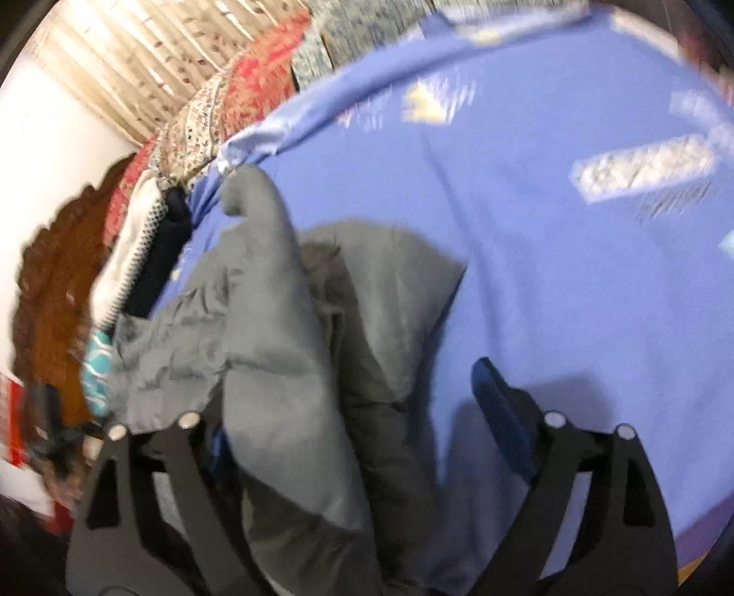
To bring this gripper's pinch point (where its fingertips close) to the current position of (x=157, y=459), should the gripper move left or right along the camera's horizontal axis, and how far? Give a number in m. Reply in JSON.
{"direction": "left", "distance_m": 0.060}

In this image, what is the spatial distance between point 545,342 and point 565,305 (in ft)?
0.083

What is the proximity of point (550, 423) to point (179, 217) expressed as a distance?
74.3 cm

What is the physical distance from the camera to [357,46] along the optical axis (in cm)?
39.9

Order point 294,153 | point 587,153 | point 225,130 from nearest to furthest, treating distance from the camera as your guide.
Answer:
point 587,153 → point 294,153 → point 225,130

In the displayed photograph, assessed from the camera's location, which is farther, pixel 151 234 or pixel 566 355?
pixel 151 234

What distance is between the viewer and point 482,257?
0.572 feet

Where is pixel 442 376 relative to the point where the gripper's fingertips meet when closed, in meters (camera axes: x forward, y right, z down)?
(0.029, 0.042, 0.016)

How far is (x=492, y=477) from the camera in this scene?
11.4 cm

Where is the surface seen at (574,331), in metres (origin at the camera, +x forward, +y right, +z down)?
(0.124, 0.113, 0.024)

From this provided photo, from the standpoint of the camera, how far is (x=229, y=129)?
549 mm

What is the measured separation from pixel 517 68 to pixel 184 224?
73.4cm

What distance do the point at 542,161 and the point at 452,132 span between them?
4.33 inches

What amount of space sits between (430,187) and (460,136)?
0.076m

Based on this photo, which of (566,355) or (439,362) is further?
(439,362)

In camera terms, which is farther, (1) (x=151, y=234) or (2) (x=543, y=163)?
(1) (x=151, y=234)

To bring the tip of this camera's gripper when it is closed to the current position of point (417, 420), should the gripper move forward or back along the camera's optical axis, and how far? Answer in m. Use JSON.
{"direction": "forward", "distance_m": 0.023}

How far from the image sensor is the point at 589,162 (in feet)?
0.513

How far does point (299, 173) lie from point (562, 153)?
35.8 centimetres

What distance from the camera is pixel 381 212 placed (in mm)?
254

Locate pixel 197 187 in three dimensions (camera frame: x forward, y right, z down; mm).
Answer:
(588, -440, -258)

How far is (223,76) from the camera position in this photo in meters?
0.564

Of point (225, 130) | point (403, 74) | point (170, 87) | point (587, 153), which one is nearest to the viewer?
point (587, 153)

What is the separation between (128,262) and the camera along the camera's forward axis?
511 millimetres

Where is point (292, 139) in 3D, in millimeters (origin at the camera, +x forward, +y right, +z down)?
(467, -147, -282)

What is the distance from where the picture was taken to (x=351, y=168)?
1.059 feet

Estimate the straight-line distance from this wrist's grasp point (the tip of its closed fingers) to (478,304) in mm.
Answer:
78
